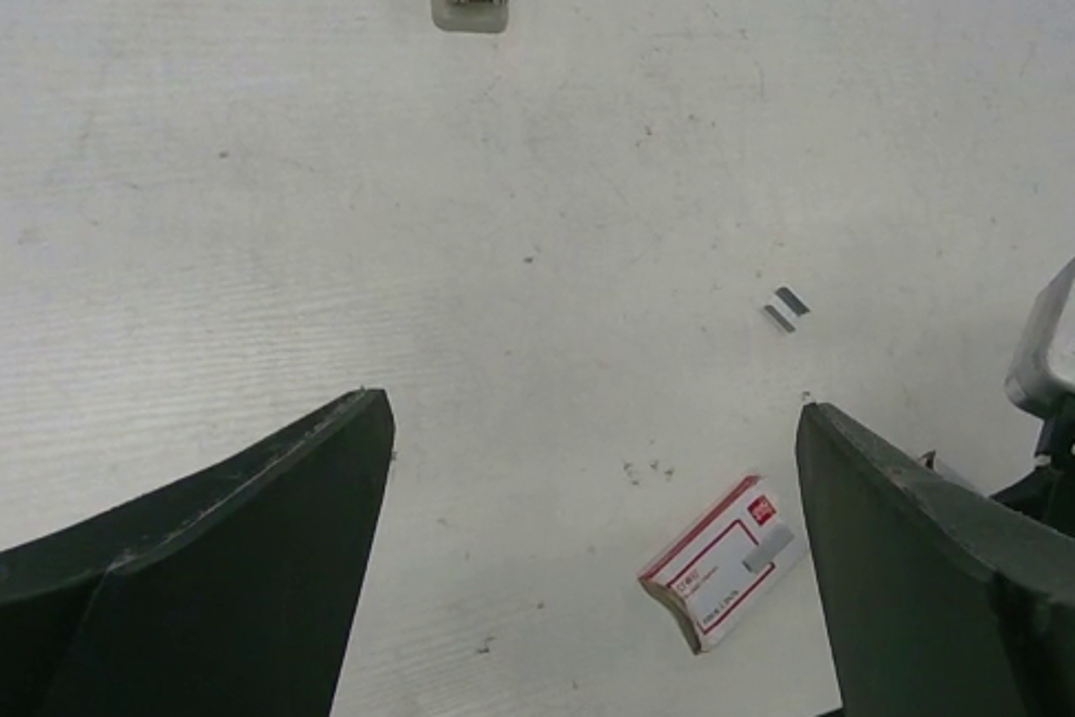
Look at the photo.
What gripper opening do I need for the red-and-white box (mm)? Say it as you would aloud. Forty-one millimetres
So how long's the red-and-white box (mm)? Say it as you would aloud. Sixty-one millimetres
